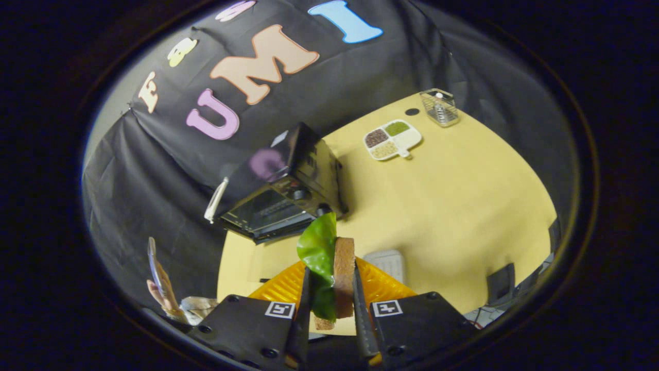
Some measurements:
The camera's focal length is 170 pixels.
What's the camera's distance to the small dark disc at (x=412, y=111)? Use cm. 51.9 centimeters.
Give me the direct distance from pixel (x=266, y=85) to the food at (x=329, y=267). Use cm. 71.6 centimeters.
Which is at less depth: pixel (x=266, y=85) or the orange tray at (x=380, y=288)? The orange tray at (x=380, y=288).
